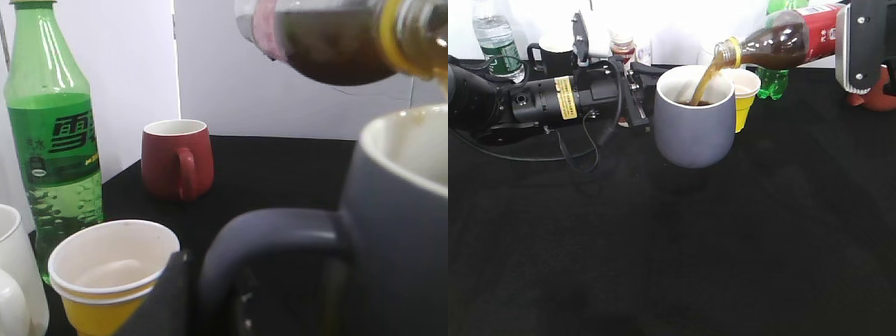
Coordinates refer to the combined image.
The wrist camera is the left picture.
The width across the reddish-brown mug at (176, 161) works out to 9 cm.
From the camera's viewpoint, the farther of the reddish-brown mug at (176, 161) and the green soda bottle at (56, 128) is the reddish-brown mug.
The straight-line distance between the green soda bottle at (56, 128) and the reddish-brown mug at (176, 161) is 19 cm.
